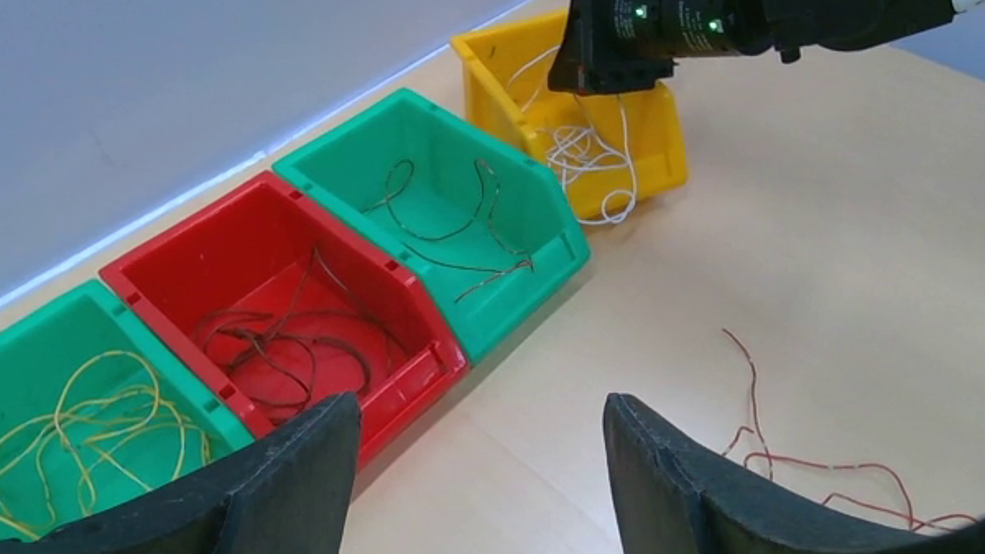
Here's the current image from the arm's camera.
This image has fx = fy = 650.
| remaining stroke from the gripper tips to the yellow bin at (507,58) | 16.6 inches |
